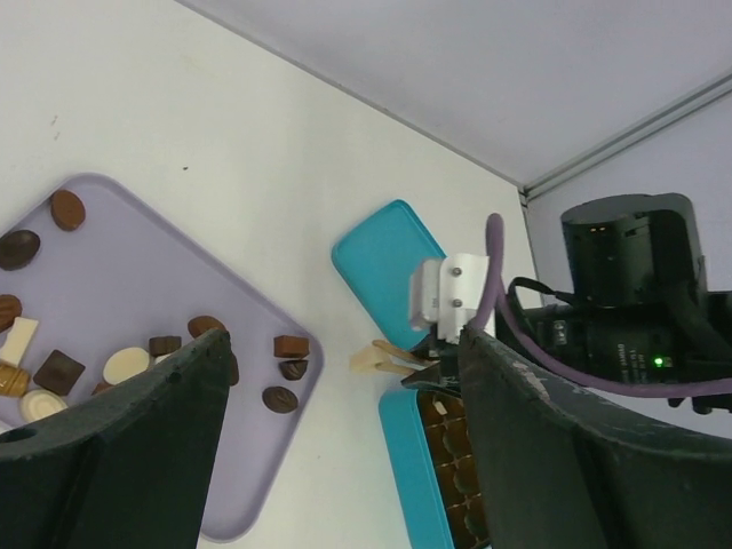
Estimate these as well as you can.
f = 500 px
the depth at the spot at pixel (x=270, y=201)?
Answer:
58.0 cm
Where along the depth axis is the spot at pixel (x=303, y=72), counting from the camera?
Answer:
71.0 cm
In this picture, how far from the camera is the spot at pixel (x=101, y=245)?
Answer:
43.3 cm
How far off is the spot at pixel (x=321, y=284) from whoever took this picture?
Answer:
58.5 cm
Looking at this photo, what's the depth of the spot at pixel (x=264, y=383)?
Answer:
48.8 cm
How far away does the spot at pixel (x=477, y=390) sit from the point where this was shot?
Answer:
12.6 cm
